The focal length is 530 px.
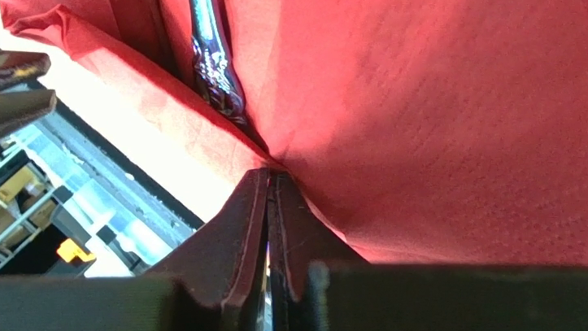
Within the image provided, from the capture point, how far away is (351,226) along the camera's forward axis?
0.131 meters

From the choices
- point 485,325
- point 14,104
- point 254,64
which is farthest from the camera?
point 14,104

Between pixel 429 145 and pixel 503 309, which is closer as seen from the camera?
pixel 503 309

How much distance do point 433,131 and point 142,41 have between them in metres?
0.085

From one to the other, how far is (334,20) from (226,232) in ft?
0.141

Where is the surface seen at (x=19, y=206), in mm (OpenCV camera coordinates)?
(-2326, 344, 4353)

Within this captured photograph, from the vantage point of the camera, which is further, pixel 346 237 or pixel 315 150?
pixel 346 237

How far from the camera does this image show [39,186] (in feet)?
14.468

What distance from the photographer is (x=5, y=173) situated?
14.276 ft

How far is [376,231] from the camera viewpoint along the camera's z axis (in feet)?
0.408

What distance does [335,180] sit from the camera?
4.67 inches

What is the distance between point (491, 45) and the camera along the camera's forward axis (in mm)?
65

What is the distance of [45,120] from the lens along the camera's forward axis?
1.360 feet

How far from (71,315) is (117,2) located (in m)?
0.110

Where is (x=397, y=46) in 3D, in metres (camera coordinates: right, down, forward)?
(0.015, -0.017, 0.076)

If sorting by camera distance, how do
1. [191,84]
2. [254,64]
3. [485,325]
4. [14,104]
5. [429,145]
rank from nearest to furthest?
[485,325] < [429,145] < [254,64] < [191,84] < [14,104]

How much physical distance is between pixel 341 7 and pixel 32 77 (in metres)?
0.128

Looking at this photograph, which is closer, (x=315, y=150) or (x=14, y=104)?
(x=315, y=150)

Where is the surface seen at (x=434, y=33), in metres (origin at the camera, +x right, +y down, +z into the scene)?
(0.019, -0.018, 0.069)

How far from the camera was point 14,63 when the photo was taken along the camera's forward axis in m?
0.161

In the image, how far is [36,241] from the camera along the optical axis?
4237 millimetres

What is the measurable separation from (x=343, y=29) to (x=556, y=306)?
57 millimetres

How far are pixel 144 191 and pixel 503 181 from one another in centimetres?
29.0
